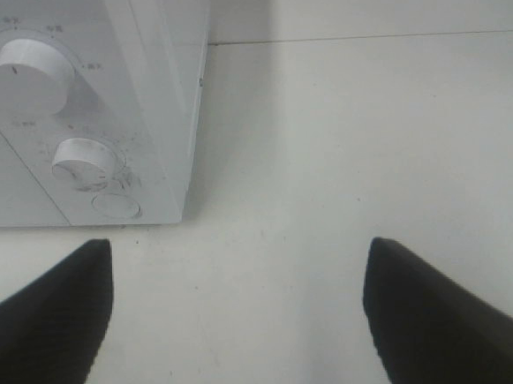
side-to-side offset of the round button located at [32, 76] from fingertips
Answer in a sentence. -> Measured left/right from the fingertips, the round button located at [32, 76] sits 0.10 meters left.
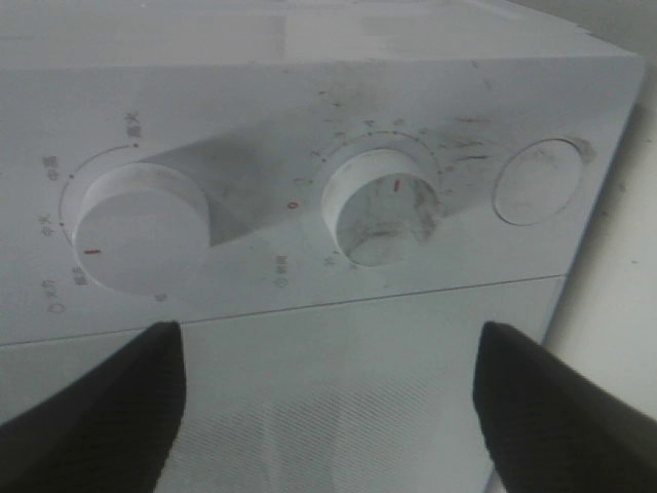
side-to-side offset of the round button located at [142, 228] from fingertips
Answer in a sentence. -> Measured left/right from the fingertips, the round button located at [142, 228] sits 0.05 meters left.
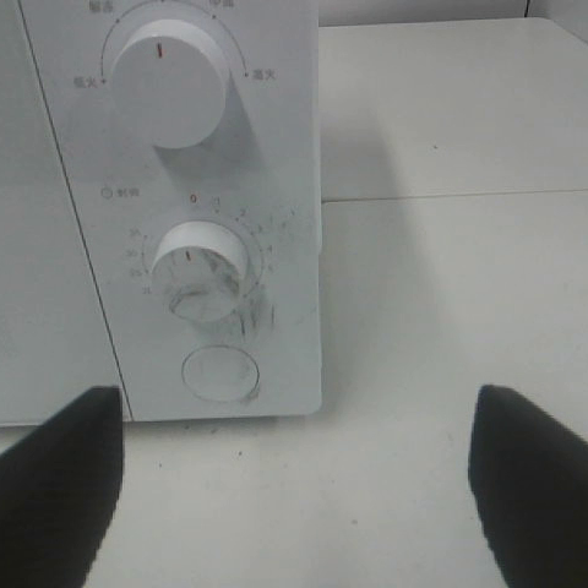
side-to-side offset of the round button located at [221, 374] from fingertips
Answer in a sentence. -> Measured left/right from the fingertips, the round button located at [221, 374] sits 0.03 meters left.
